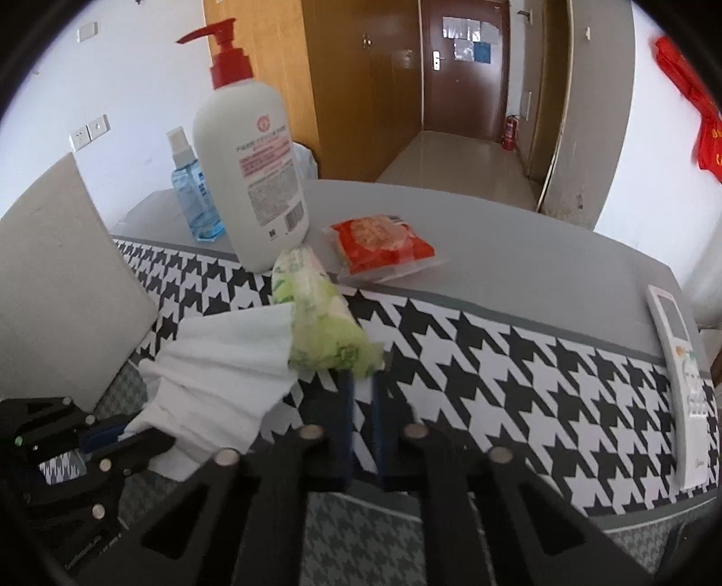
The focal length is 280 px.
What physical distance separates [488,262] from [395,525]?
7.57 inches

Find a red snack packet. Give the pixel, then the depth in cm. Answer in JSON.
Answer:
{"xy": [381, 246], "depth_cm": 18.2}

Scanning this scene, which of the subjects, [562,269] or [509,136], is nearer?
[562,269]

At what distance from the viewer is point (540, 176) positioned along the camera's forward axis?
74.07 inches

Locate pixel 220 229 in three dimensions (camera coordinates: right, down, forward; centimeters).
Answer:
(-15.0, -8.2, 26.0)

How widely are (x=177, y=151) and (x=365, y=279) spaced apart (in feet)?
0.714

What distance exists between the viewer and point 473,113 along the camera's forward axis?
2542mm

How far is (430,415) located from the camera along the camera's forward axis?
5.18 inches

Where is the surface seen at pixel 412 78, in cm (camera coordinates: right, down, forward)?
(52.5, -236.9, 209.9)

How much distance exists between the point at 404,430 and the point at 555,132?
2.601 m

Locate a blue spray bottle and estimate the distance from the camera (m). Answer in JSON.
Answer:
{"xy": [192, 194], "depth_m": 0.220}

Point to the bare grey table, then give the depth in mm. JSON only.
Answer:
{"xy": [519, 253], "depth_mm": 208}

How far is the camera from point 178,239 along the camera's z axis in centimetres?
27.4

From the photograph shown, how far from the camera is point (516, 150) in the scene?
95.59 inches

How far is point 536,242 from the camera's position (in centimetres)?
21.7

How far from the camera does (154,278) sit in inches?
9.11

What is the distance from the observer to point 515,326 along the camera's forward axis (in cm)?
16.2

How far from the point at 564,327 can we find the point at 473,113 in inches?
139.76

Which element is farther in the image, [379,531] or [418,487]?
[379,531]

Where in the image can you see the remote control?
(682, 383)

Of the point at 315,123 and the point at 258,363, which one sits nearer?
the point at 258,363

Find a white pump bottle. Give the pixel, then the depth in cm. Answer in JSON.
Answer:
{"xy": [251, 171], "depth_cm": 15.4}
